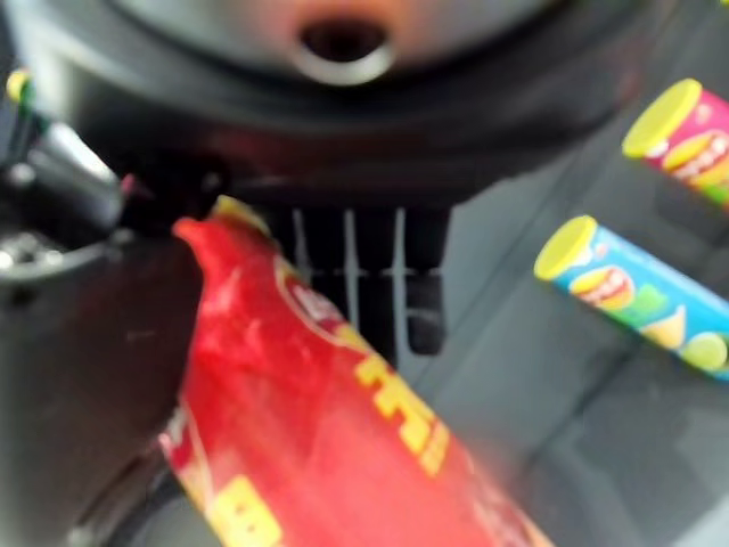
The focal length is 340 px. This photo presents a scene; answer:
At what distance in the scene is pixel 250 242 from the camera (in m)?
0.096

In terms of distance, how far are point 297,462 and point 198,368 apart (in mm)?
32

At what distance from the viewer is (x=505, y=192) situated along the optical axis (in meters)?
0.464

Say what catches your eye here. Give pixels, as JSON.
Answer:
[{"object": "red can", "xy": [330, 422]}]

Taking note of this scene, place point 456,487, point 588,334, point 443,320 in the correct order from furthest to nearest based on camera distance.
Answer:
point 588,334
point 443,320
point 456,487

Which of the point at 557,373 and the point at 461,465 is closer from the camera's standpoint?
the point at 461,465

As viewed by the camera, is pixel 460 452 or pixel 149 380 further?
pixel 460 452

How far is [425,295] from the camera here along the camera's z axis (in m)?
0.122

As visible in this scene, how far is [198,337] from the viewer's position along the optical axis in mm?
83

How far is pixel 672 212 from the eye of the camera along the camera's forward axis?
1.383 ft

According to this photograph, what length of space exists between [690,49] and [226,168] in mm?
585

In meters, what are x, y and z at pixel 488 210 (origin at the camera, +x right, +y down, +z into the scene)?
(0.172, -0.106, 0.473)

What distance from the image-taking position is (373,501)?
0.079 meters

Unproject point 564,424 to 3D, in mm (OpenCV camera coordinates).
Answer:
(290, 199, 496)

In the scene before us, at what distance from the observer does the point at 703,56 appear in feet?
1.275

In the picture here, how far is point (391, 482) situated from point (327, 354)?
3.4 centimetres

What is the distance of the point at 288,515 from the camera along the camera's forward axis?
75 mm
